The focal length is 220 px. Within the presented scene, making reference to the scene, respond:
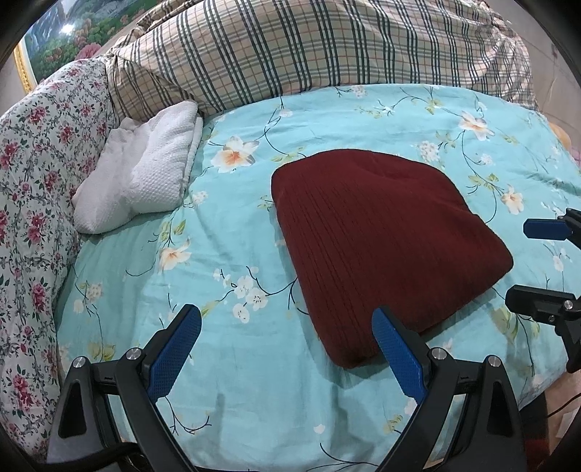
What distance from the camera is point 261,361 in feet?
0.68

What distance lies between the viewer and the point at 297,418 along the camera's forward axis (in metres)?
0.17

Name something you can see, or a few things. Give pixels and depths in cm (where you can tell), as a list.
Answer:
- dark red knitted garment (384, 239): 18.7 cm
- folded white towel (142, 181): 34.9 cm
- plaid quilt (309, 50)
- turquoise flowered bedsheet (254, 153): 42.5 cm
- rose-patterned quilt (39, 174)

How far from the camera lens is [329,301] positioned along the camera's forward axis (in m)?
0.17

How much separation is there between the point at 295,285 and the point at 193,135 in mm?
450

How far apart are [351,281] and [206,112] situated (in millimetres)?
587

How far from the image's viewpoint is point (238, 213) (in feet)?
1.10

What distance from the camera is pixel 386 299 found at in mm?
161

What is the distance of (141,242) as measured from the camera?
1.162 ft

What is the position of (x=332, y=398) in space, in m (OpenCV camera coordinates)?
(0.043, 0.144, 0.171)

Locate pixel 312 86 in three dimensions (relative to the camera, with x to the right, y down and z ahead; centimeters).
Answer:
(6.6, -40.4, 47.0)

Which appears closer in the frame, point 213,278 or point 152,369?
point 152,369

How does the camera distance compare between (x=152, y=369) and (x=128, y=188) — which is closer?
(x=152, y=369)

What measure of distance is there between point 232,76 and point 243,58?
0.06 metres

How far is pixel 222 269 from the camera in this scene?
0.939ft

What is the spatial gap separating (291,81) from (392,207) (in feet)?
1.54

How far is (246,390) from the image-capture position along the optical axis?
19.0 cm

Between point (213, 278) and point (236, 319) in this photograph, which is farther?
point (213, 278)
